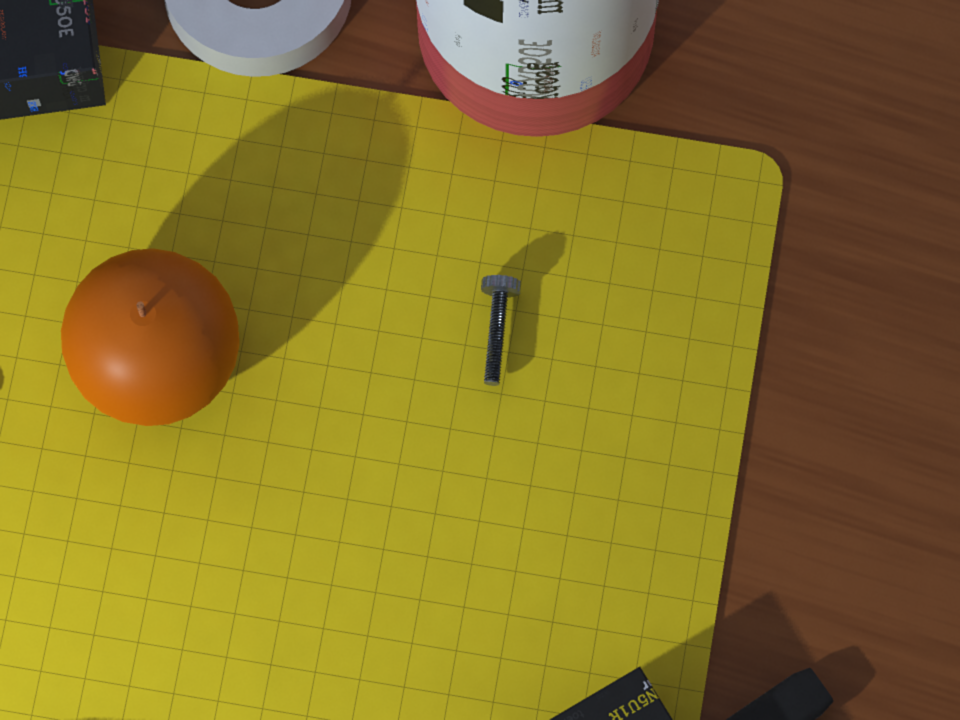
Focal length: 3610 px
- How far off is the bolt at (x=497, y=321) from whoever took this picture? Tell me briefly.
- Around 130 cm.
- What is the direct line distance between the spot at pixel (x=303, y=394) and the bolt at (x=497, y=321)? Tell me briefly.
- Around 7 cm, point to point.
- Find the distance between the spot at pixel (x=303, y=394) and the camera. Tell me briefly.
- I'd estimate 130 cm.
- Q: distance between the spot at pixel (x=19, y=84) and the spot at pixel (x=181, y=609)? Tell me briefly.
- It comes to 20 cm.
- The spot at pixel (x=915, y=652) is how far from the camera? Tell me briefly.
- The camera is 128 cm from the spot at pixel (x=915, y=652).
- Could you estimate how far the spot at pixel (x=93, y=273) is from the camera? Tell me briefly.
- 127 cm or so.
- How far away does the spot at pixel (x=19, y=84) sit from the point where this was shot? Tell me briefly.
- Depth: 130 cm.
